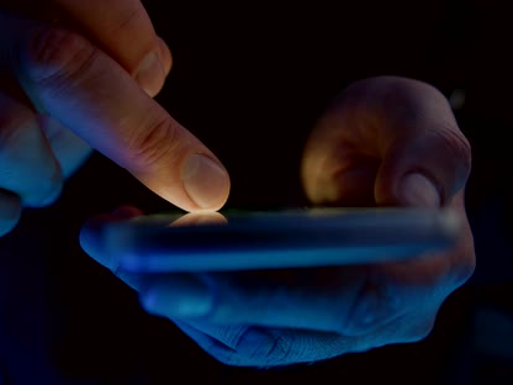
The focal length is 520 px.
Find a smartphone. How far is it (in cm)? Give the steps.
Position in the image: (276, 238)
Opposite edges: (104, 246), (459, 231)
Size in the image = sqrt((459 - 104)**2 + (246 - 231)**2) = 355 px
Actual size ~ 7.6 cm
Depth = focal length * actual size / size in the image = 520 * 7.6 / 355 = 11.1 cm
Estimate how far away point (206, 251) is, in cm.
10.7
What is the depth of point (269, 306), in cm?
13.3
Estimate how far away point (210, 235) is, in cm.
10.7
